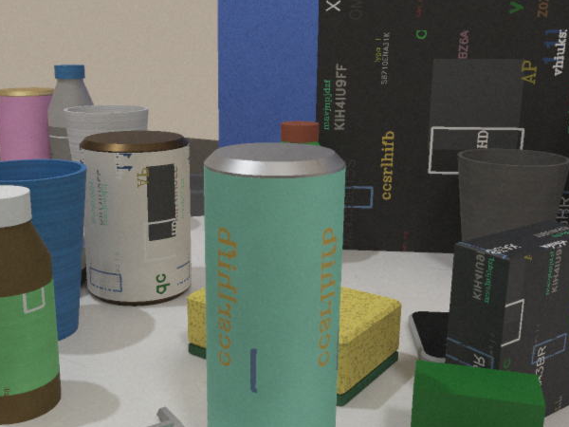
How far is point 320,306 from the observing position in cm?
25.2

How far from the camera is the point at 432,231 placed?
583mm

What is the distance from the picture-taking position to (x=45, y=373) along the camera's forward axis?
0.320 meters

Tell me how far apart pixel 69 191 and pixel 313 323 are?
0.628ft

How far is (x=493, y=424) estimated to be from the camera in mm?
279

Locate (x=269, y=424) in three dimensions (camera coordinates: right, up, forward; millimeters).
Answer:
(-6, -79, 257)

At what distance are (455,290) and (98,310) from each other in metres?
0.243

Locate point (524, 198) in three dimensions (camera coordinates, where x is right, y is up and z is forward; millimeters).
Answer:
(164, 10, 484)

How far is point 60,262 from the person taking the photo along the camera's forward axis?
38.8 cm

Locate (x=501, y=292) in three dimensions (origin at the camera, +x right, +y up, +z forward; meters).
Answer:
(0.091, -0.033, 0.295)

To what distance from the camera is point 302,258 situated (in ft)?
0.797

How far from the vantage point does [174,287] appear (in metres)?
0.464

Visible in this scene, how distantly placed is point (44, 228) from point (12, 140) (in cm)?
36.9

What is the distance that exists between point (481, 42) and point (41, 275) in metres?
0.387

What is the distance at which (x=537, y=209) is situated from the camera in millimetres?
488

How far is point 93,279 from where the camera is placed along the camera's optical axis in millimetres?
460

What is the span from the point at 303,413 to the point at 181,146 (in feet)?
0.780
